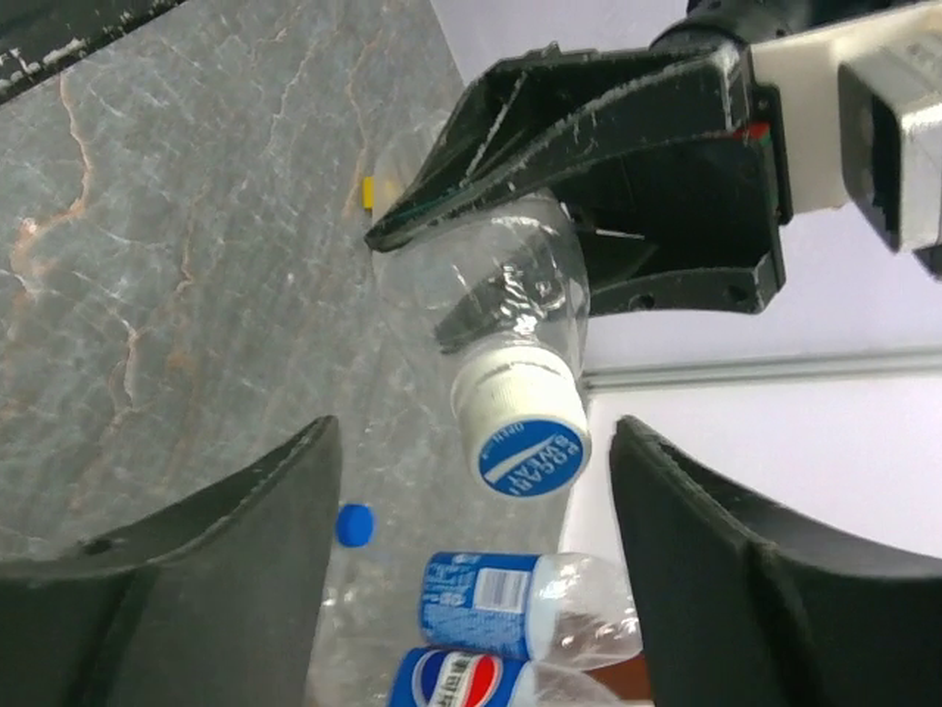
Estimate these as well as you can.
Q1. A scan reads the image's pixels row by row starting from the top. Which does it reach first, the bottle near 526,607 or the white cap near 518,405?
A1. the white cap

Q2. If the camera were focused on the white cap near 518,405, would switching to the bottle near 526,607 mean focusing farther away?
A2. yes

